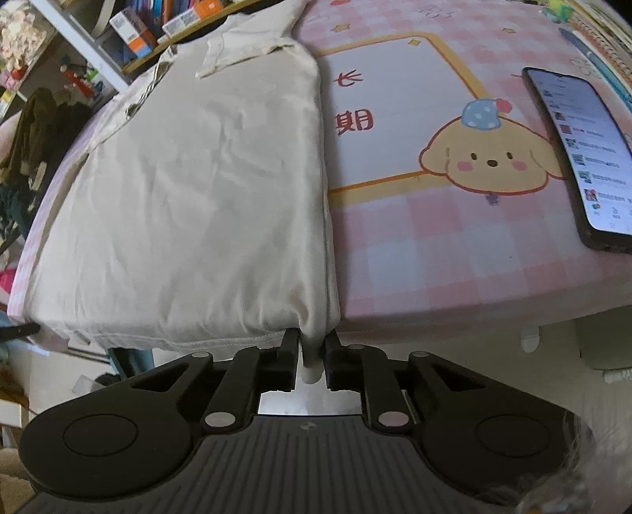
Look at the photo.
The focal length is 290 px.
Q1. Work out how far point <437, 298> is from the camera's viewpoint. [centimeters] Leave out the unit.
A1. 13.5

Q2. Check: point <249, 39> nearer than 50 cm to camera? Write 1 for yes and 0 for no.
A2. 1

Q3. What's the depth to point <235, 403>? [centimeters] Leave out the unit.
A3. 6.1

